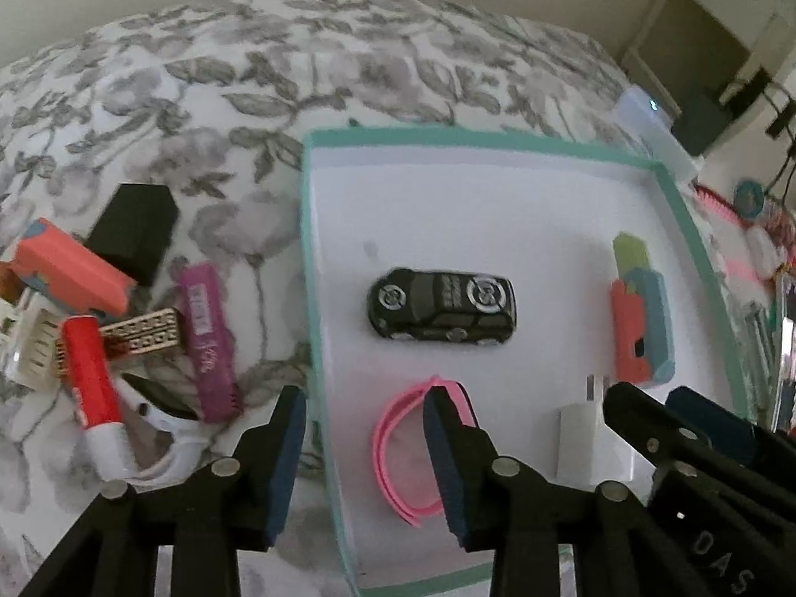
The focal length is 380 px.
As a diptych made by cutting this image in two, which panel omits the coral box at <75, 272>, right or left?
Right.
After a pan to centre the coral box at <75, 272> that goes twice as far as needed, on which side of centre does the coral box at <75, 272> end up, right or left?
Right.
Sliding the black toy car toward the white charger plug? Push it right or left, as the camera sees it?
Right.
A curtain drawn sideways across the camera's view hides the red tube sooner than the black toy car. Was it drawn from the left or right?
Left.
Suppose the red tube and the white charger plug switched positions. On which side of the white charger plug would the red tube then be, right or left?
Right.
Splitting the photo down the middle, which half would be safe to throw away if the part of the black box at <137, 235> is needed, left or right?
Right.
